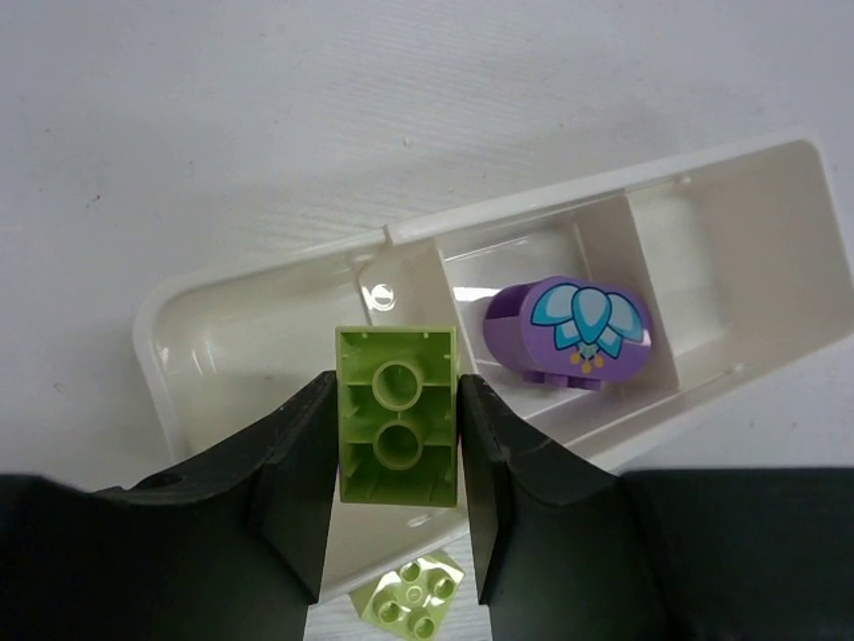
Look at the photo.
<question>How much farther forward along the approach axis is the chunky purple rounded block than the fingertips?</question>
<answer>4.5 cm</answer>
<question>How far does the white tray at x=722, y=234 sit to either side of the jaws?</question>
<answer>Right by 15.8 cm</answer>
<question>Does the chunky purple rounded block appear on the right-hand side relative to the gripper? Reply YES or NO.</question>
<answer>YES</answer>
